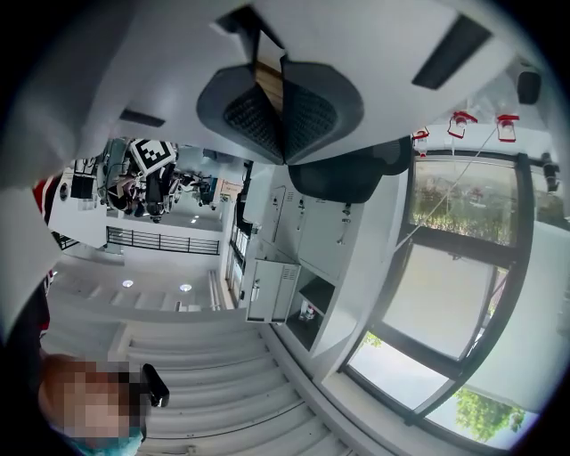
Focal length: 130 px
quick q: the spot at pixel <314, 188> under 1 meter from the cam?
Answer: Yes.
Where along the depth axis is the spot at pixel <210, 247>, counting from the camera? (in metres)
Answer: Approx. 5.93 meters.
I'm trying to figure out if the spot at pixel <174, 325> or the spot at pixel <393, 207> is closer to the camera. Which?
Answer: The spot at pixel <393, 207>.
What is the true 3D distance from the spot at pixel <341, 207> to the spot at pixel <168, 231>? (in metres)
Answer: Approx. 6.80 meters.
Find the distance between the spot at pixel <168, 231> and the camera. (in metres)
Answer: Approx. 4.87 meters.
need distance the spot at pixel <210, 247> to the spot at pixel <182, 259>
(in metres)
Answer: Approx. 1.43 meters.
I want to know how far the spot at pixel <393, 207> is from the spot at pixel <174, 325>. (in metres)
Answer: Approx. 2.60 meters.
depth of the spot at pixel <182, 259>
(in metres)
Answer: Approx. 5.17 meters.
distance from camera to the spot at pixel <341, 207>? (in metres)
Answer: Approx. 0.56 meters.
